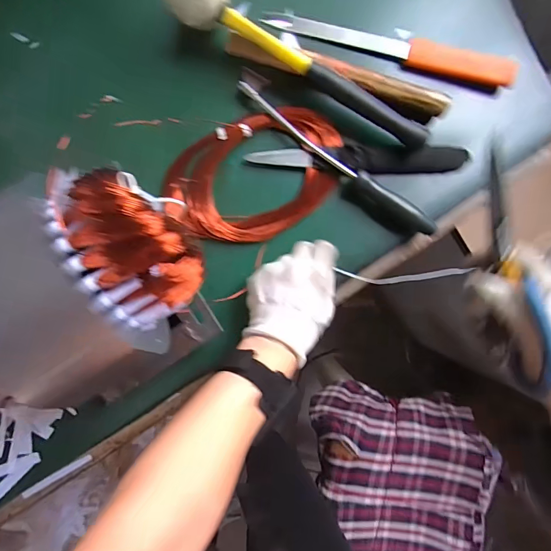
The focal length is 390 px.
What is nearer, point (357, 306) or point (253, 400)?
point (253, 400)

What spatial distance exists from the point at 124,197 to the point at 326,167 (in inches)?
9.45

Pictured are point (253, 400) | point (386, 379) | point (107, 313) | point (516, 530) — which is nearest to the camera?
point (107, 313)

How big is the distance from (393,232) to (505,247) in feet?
0.453

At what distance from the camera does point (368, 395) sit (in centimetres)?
82.5

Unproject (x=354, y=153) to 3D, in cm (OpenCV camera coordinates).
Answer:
(8.2, -12.5, 40.1)

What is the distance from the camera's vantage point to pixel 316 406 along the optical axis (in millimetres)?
775

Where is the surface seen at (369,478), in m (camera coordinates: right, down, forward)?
(0.172, 0.371, 0.709)

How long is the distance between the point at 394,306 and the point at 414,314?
65 millimetres

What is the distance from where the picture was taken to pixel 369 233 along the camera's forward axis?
419 millimetres

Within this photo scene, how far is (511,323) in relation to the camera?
0.900 ft

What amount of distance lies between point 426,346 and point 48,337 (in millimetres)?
1149

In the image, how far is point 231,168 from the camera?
406 millimetres

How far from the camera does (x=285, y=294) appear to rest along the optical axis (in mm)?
353

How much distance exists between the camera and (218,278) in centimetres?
40.9

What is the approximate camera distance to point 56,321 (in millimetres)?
231

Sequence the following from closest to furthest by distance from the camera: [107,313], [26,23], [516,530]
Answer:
1. [107,313]
2. [26,23]
3. [516,530]

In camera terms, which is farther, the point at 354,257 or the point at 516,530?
the point at 516,530

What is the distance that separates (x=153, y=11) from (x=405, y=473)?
32.14 inches

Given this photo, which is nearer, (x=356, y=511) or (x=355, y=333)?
(x=356, y=511)

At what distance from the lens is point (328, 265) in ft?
1.224

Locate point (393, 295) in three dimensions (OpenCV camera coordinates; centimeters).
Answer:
(37.8, 6.3, 124.4)

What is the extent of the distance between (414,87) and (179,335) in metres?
0.346
